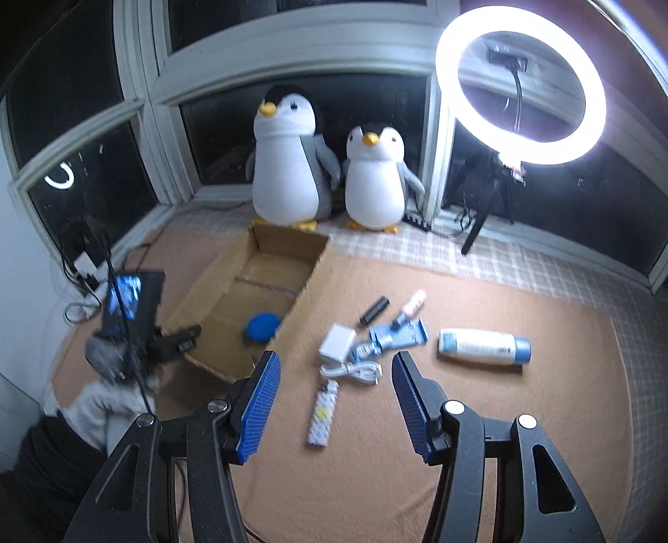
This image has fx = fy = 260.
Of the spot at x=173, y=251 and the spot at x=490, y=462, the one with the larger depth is the spot at x=173, y=251.
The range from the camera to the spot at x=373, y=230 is 20.4 inches.
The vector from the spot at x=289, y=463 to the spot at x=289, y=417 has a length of 2.3 inches.
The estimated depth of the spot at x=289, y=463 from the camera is 9.7 inches.
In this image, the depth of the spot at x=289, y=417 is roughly 11.2 inches.
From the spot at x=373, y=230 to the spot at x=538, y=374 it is 16.1 inches.
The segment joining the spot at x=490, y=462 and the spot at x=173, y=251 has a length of 27.9 inches.
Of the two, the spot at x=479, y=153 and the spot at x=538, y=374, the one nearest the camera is the spot at x=538, y=374.
